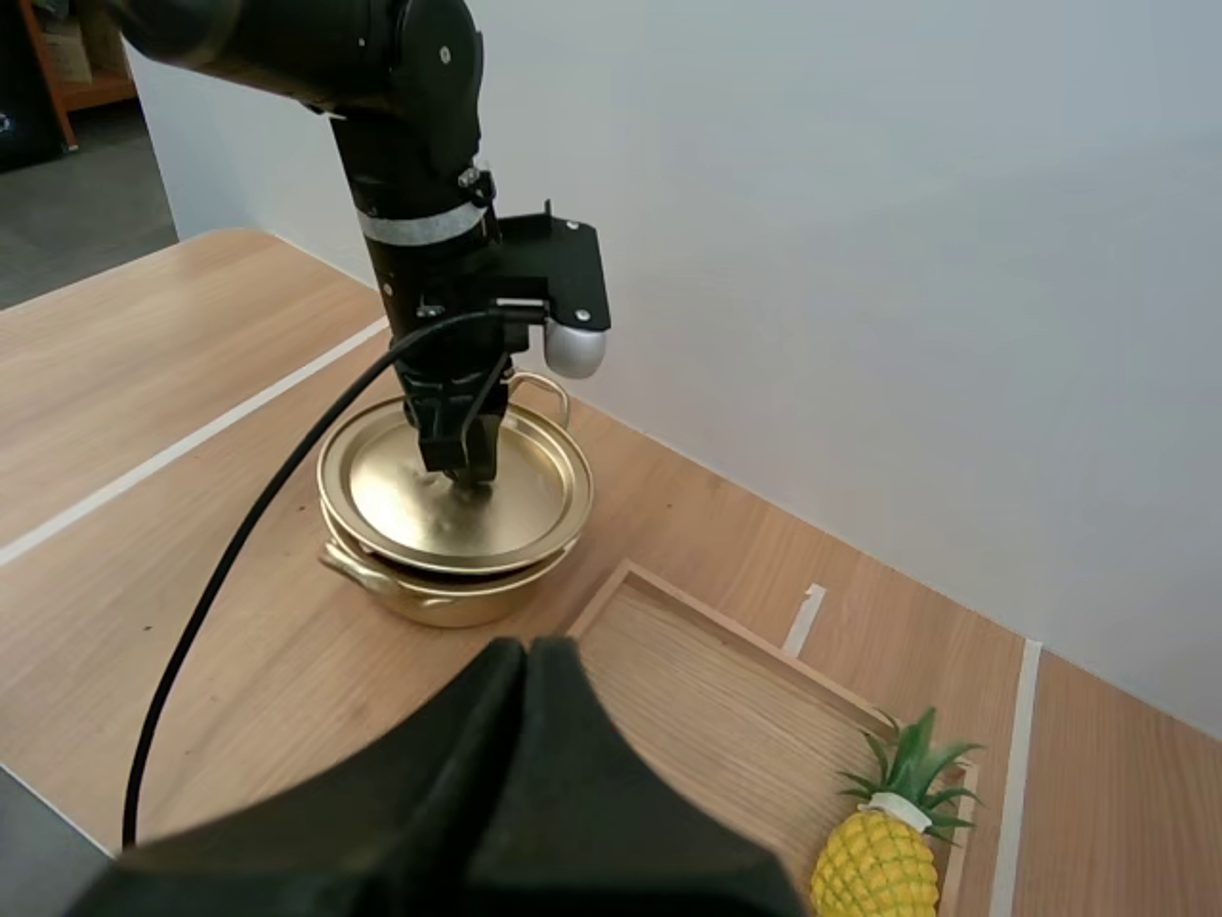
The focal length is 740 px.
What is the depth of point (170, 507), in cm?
49.7
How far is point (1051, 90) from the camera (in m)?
0.375
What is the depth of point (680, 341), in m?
0.575
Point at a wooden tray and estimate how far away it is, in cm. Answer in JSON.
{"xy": [745, 726], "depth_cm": 46.0}
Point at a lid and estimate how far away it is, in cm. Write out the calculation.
Pixel: (409, 514)
Edge pixels: (319, 483), (591, 492)
Size in the image = sqrt((591 - 319)**2 + (492 - 483)**2) = 272 px
Actual size ~ 16.8 cm
Depth = focal length * actual size / size in the image = 740 * 16.8 / 272 = 45.7 cm
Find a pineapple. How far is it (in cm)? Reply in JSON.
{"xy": [875, 870], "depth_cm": 35.8}
